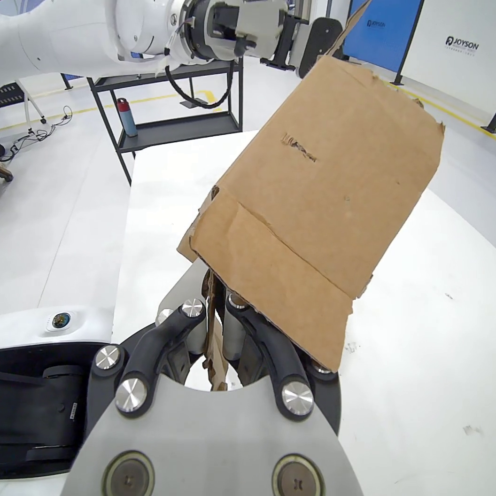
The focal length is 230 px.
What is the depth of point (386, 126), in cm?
8.2
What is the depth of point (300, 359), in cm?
7.4
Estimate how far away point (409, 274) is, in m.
0.311
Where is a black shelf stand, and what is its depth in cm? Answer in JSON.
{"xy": [208, 124], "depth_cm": 135.1}
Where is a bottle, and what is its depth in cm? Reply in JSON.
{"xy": [127, 118], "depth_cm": 123.2}
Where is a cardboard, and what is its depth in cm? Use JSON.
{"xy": [296, 228], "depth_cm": 8.2}
